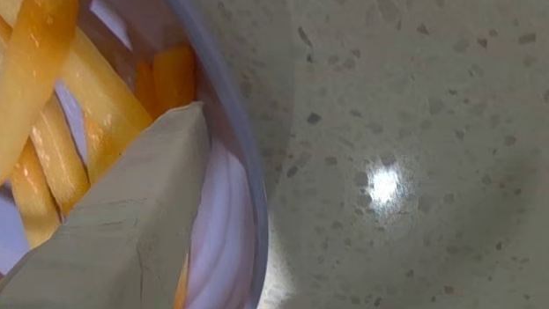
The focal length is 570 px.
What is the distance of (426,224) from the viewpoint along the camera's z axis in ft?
0.510

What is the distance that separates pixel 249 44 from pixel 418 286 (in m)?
0.088

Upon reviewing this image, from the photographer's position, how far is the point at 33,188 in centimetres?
16.2

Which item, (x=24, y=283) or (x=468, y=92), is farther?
(x=468, y=92)

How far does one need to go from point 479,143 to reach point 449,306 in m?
0.060

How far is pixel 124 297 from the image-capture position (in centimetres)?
8.3

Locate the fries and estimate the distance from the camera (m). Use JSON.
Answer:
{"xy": [17, 83], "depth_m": 0.133}

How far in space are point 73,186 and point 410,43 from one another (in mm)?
96

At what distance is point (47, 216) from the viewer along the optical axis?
168 mm

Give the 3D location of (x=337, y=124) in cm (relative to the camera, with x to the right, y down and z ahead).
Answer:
(1.6, -0.8, 14.5)

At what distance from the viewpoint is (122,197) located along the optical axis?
9.9 cm

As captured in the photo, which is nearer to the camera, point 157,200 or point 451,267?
point 157,200

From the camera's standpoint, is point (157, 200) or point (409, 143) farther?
point (409, 143)

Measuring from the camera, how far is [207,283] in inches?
6.57

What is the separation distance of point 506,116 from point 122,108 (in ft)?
0.297

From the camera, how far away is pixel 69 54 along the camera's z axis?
0.130 meters

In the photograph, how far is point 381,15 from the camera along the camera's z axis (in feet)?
0.418

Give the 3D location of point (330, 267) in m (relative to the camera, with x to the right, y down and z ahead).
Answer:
(0.017, 0.034, 0.172)
